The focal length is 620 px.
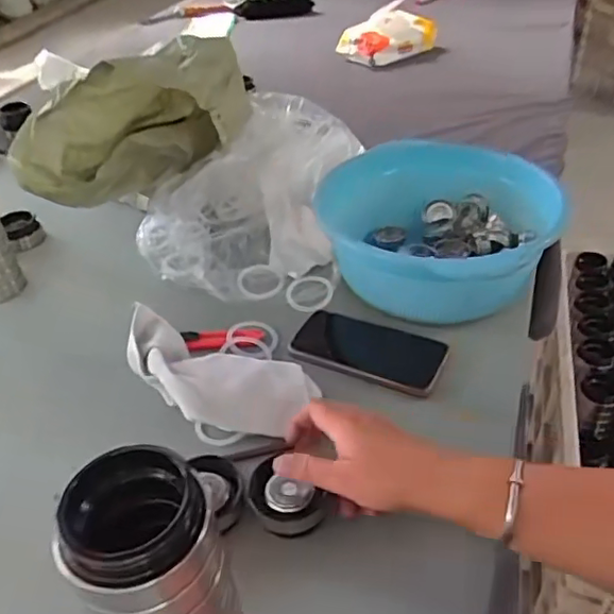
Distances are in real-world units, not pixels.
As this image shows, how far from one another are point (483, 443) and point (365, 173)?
37.6cm

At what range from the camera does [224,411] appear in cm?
58.8

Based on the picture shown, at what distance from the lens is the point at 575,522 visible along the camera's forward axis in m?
0.443

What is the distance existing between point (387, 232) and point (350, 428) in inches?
16.52

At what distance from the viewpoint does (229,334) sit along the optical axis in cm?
71.3

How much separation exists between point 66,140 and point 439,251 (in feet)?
1.627

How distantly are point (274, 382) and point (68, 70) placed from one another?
3.849ft

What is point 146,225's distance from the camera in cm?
86.0

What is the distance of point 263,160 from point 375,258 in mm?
225

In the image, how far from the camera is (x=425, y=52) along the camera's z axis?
57.48 inches

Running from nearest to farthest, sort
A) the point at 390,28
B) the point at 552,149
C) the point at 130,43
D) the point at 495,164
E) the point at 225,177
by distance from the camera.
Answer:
1. the point at 495,164
2. the point at 225,177
3. the point at 552,149
4. the point at 390,28
5. the point at 130,43

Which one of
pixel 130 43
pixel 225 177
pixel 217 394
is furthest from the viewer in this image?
pixel 130 43

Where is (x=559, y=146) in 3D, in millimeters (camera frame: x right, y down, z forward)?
(421, -268, 1038)

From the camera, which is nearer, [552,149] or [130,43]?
[552,149]

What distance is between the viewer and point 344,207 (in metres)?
0.833

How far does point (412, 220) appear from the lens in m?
0.852

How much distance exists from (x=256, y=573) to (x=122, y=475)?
0.241 m

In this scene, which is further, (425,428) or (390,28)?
(390,28)

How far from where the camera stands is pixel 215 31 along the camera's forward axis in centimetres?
184.3

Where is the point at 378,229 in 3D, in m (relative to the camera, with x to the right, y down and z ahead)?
(0.099, -0.107, 0.861)

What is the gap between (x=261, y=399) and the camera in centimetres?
60.1

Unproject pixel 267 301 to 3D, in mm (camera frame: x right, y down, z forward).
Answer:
(-49, -7, 766)
